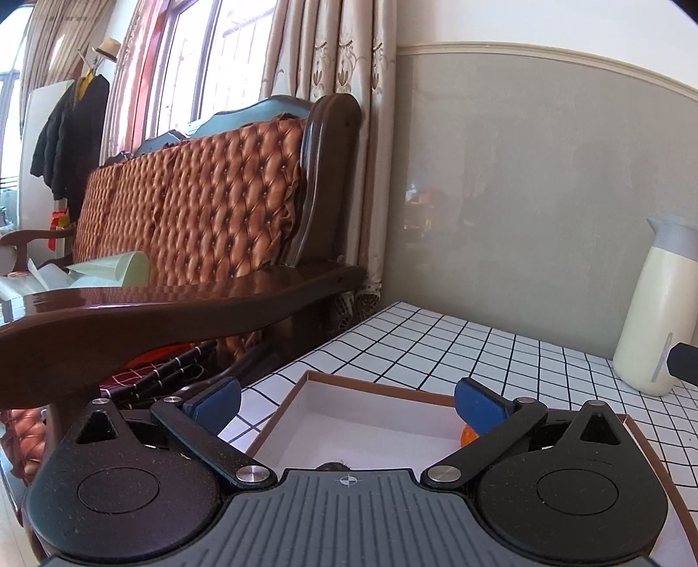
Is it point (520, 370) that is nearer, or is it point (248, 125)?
point (520, 370)

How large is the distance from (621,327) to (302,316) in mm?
586

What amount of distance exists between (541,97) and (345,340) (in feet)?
1.85

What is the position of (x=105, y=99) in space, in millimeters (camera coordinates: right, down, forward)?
(-1463, -1214, 1254)

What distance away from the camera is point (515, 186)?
0.51m

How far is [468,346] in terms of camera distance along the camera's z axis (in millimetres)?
474

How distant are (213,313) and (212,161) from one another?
47.8 cm

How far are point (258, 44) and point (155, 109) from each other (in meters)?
0.82

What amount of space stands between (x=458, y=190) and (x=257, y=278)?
1.311ft

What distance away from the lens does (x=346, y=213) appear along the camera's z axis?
630mm

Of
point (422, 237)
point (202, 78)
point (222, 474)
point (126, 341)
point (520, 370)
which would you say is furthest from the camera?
point (202, 78)

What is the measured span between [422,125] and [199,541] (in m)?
0.69

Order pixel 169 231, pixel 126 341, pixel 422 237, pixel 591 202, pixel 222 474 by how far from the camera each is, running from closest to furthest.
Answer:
pixel 222 474 < pixel 126 341 < pixel 591 202 < pixel 422 237 < pixel 169 231

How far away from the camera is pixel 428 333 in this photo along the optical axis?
513mm

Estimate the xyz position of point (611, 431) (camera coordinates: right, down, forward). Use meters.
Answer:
(0.075, 0.037, 0.065)

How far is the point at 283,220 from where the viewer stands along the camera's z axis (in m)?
0.54

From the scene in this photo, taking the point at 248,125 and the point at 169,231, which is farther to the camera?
the point at 169,231

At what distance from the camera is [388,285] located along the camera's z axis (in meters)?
0.69

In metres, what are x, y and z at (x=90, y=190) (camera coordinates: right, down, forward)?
(-1.299, -0.557, 1.184)

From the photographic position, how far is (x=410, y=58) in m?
0.55

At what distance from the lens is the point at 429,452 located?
0.25 m

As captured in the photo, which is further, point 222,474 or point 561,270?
point 561,270

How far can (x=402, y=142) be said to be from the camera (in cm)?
60.6
